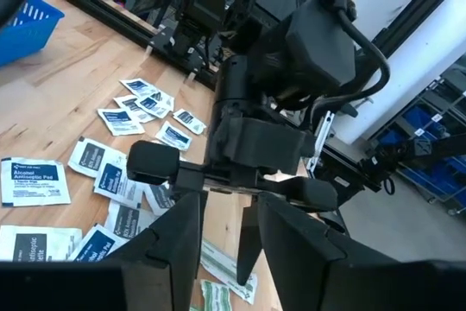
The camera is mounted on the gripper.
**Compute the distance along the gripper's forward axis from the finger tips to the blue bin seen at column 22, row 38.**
Approx. 25.0 centimetres.

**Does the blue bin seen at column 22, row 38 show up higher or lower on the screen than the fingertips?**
Higher.

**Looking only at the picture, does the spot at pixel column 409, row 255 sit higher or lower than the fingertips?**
Lower.

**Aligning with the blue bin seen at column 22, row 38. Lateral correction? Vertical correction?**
Left by 22.2 centimetres / up by 7.6 centimetres.

